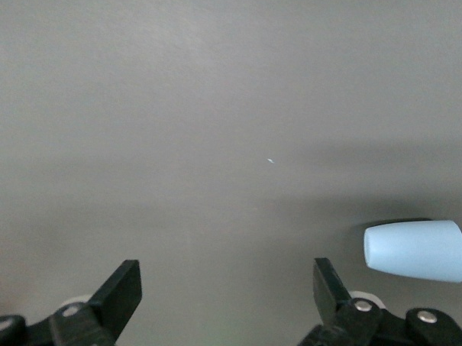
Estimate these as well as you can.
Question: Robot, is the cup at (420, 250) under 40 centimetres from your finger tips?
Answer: Yes

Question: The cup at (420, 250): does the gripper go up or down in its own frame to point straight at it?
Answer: Down

